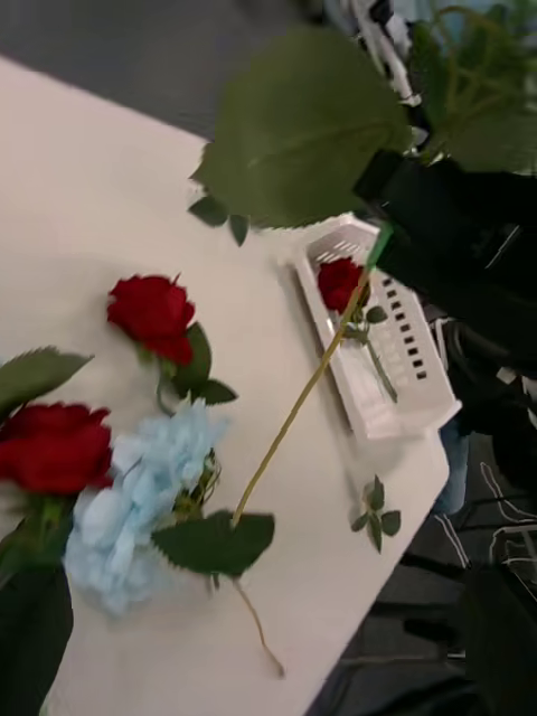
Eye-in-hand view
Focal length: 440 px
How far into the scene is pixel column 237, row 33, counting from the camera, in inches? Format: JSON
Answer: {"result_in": 113.8}
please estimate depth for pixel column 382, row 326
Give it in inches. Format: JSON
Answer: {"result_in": 35.4}
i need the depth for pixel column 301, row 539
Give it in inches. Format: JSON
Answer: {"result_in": 21.1}
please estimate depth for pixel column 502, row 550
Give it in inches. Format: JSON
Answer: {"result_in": 139.4}
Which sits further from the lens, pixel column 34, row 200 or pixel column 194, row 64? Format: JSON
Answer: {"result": "pixel column 194, row 64"}
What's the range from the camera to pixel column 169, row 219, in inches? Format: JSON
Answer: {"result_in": 21.4}
